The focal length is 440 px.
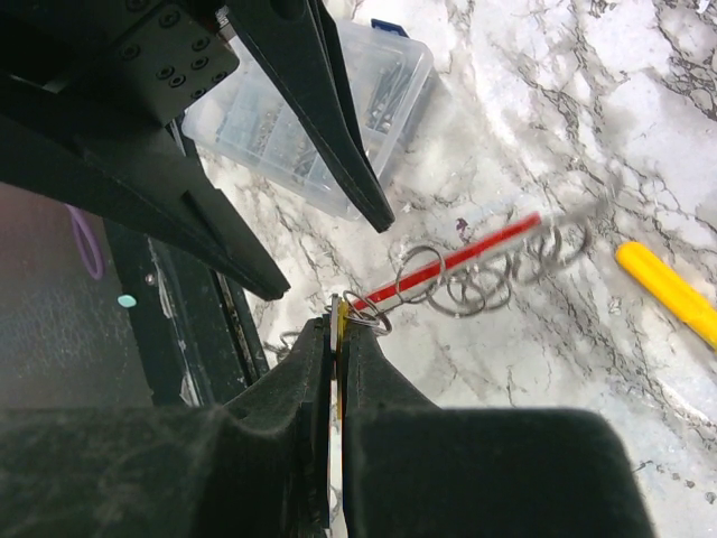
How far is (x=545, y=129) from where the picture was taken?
305mm

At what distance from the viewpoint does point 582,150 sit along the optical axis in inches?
11.57

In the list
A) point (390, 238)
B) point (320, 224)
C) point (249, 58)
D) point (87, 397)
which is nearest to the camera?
point (390, 238)

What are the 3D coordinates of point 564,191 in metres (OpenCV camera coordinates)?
(0.138, -0.055, 0.298)

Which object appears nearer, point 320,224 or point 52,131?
point 52,131

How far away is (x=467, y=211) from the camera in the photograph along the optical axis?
1.069 feet

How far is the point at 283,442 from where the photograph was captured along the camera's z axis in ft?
0.141

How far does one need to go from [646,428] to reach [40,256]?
669 millimetres

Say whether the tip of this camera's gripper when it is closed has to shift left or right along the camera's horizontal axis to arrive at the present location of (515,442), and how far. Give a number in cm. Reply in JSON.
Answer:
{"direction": "right", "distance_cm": 1.7}

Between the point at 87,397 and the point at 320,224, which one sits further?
the point at 87,397

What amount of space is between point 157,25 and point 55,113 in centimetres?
3.6

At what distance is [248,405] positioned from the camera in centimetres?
7.7

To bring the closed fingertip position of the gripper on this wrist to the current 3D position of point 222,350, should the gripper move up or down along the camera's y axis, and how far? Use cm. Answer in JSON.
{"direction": "down", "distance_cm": 5.6}

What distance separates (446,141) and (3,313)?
633 millimetres

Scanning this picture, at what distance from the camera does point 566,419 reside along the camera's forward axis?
34 millimetres

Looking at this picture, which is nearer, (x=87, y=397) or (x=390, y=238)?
(x=390, y=238)

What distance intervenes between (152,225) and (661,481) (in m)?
0.316

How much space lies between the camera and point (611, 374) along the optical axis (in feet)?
0.920

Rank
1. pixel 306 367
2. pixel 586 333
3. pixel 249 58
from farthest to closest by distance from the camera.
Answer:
pixel 249 58 > pixel 586 333 > pixel 306 367

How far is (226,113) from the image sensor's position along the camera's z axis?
0.418m

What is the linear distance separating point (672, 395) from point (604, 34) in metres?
0.238

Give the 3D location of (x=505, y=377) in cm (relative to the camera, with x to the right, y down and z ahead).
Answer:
(10.1, 7.4, 30.9)

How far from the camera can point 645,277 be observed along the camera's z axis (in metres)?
0.263

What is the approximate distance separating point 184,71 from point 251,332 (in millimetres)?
299

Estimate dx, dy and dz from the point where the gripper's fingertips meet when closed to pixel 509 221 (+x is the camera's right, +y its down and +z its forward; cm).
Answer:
(11.1, -5.6, 16.3)

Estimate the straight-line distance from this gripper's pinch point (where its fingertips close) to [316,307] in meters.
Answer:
0.233

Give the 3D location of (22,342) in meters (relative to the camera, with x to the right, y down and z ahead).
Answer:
(-0.446, 0.093, 0.571)
